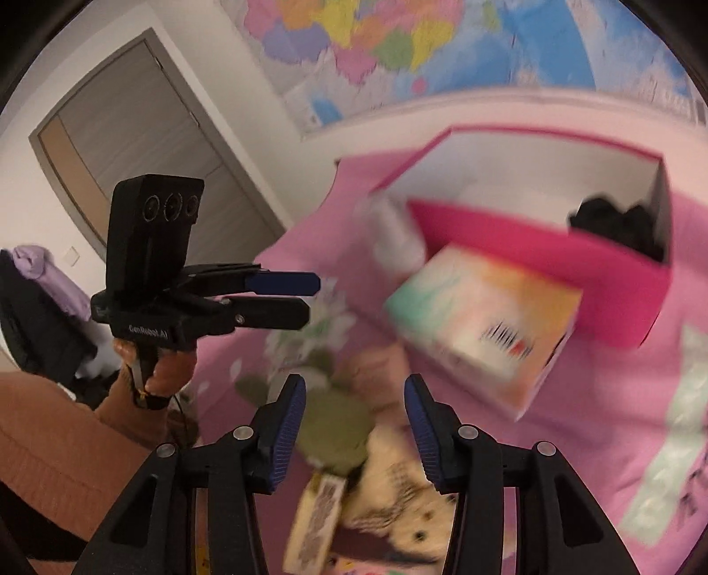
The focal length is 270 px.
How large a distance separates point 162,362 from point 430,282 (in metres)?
0.222

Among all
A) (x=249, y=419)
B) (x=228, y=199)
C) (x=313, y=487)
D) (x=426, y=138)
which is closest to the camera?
(x=313, y=487)

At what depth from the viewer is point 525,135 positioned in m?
0.216

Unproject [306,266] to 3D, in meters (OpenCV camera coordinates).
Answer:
(-0.077, -0.069, 0.418)

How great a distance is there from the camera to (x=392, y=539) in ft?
0.379

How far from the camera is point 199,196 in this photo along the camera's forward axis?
18.8 cm

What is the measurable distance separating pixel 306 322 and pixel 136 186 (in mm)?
138

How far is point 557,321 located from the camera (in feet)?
0.435

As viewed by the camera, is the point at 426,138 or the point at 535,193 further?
the point at 426,138

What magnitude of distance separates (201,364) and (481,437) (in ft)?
1.352

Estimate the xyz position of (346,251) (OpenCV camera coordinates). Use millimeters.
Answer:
(-15, -88, 396)

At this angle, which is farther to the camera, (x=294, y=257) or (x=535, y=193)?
(x=294, y=257)

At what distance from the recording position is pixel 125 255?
11.9cm

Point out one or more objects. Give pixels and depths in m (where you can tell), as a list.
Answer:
- cream plush [398, 500]: 0.126 m
- pink box [531, 265]: 0.162 m
- pastel tissue pack [482, 327]: 0.154 m
- green plush [336, 433]: 0.148 m
- orange sleeve [58, 442]
- grey door [146, 146]

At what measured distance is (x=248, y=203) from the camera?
1332 millimetres

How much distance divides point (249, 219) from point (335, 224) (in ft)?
3.600

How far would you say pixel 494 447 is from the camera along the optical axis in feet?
0.221

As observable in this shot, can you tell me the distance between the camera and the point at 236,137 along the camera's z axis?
1130 mm
